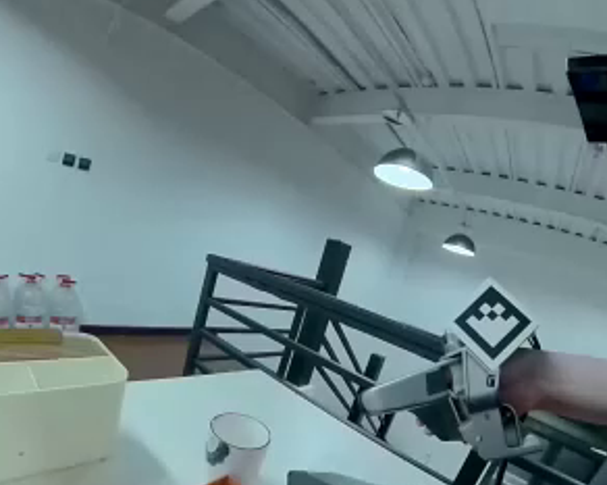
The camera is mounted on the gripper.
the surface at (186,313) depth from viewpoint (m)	3.1
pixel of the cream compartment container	(23,406)
